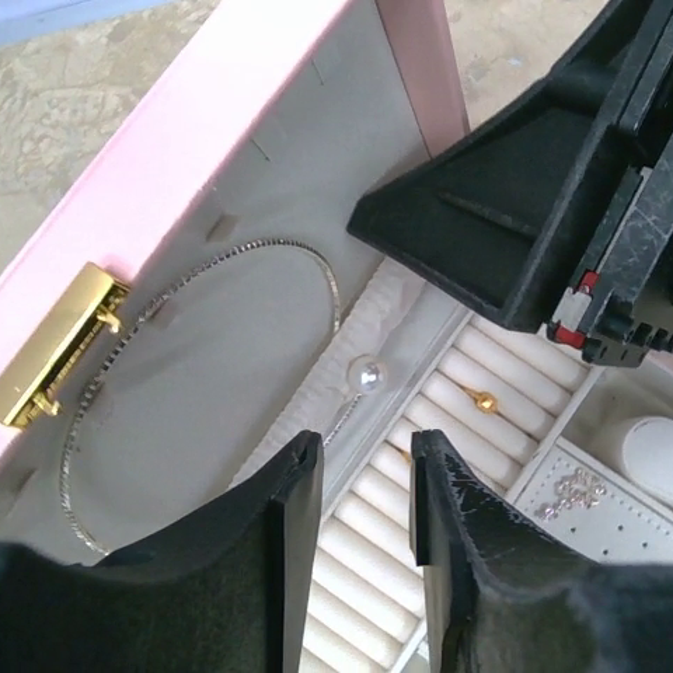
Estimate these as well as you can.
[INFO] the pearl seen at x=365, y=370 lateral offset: 0.010m left
